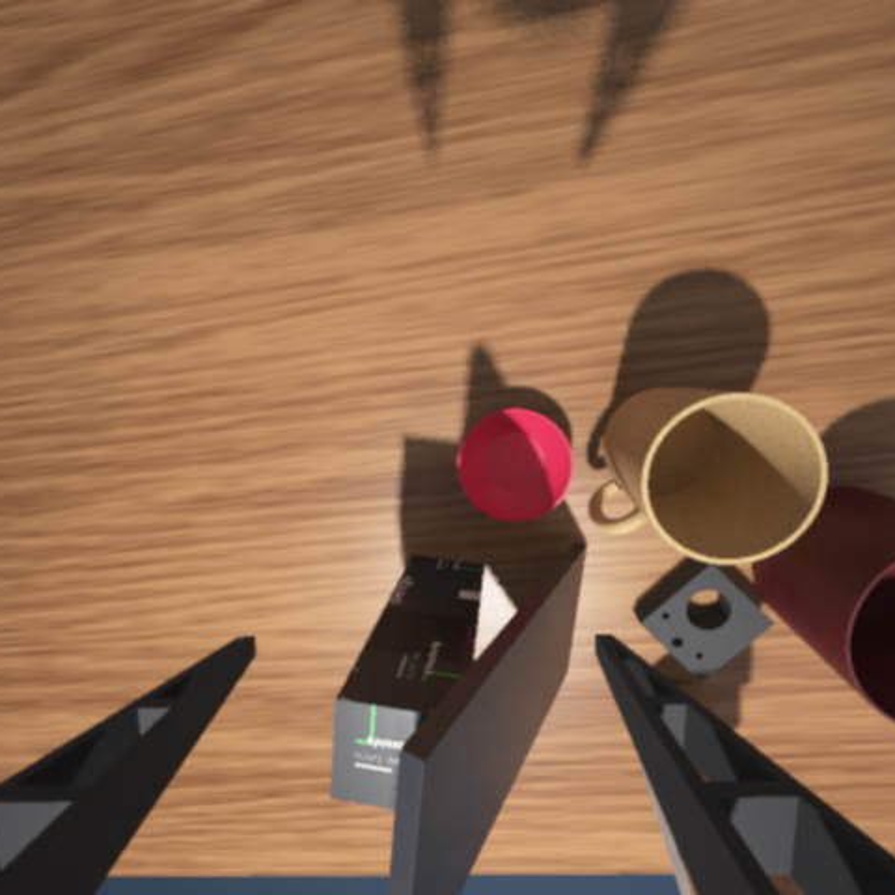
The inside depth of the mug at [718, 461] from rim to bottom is 12 centimeters.
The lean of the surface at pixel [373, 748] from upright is 90°.
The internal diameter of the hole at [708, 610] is 4 centimeters.
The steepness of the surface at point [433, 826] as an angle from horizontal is 68°.
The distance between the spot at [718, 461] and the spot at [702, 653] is 16 centimeters.
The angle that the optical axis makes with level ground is 77°.
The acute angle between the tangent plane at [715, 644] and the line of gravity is 90°.
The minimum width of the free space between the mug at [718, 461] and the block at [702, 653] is 5 centimeters.
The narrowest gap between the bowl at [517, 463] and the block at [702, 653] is 12 centimeters.
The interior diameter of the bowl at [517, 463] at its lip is 9 centimeters.
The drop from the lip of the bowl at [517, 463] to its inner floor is 2 centimeters.
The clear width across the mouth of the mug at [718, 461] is 9 centimeters.
